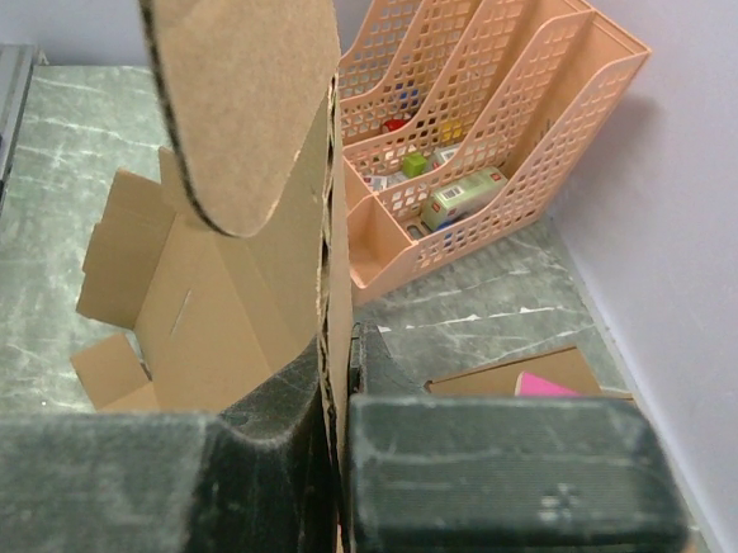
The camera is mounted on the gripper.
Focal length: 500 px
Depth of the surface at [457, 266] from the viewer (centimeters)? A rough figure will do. 66 cm.
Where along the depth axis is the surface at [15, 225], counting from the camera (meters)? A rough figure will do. 0.58 m.
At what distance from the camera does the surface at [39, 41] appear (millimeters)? 749 mm.
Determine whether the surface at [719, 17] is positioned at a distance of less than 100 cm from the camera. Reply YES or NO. YES.
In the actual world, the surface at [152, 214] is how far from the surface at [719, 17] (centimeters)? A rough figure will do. 57 cm.
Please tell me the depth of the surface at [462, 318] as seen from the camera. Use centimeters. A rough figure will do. 61 cm.
